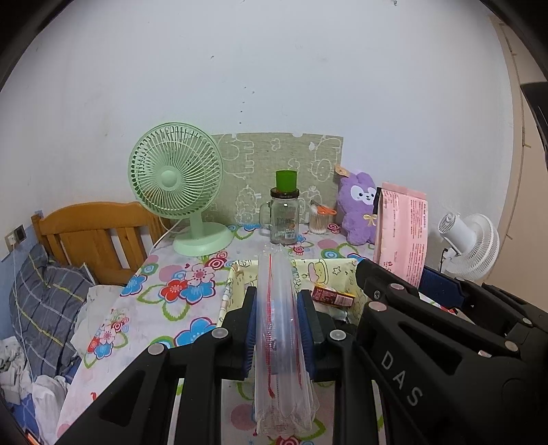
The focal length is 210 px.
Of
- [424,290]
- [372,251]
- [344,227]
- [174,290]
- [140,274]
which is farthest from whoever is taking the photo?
[344,227]

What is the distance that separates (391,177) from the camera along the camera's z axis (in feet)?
2.041

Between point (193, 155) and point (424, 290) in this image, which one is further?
point (193, 155)

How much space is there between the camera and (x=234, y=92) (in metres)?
0.486

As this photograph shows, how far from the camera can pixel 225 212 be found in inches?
25.96

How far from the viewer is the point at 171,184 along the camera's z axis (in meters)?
0.372

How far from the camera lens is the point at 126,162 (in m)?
0.544

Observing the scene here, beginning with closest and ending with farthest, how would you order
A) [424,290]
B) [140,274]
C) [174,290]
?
1. [424,290]
2. [174,290]
3. [140,274]

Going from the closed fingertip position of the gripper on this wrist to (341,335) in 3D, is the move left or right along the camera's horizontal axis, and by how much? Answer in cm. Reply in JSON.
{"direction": "right", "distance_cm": 2.4}

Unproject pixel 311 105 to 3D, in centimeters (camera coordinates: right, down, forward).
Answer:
(10.3, -38.7, 51.4)

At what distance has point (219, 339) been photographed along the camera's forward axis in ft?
0.225

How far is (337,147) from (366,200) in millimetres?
186

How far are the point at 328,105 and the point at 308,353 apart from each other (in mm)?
638

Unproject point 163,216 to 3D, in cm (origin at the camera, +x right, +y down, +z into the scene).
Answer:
(-26.0, -5.3, 43.4)

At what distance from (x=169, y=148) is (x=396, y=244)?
0.407 m

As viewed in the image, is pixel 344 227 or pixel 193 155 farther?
pixel 344 227

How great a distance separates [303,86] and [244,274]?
53.5 centimetres

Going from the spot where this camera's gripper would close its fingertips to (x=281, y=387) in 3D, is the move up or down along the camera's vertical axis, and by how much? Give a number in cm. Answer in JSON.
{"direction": "down", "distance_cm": 2.6}

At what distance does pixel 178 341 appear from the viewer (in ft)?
0.935

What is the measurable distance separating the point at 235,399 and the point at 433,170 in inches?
35.28

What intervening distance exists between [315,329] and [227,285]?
8.14 inches

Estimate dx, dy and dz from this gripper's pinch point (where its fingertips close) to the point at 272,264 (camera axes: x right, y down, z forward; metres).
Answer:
(-0.002, -0.021, -0.012)

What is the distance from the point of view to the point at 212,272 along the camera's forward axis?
44.8 centimetres

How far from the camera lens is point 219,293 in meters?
0.392

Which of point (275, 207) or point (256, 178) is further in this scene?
point (256, 178)

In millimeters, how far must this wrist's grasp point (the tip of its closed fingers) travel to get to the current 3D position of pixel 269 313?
33

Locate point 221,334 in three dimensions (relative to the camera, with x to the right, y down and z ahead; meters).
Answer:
(-0.021, 0.035, 0.071)
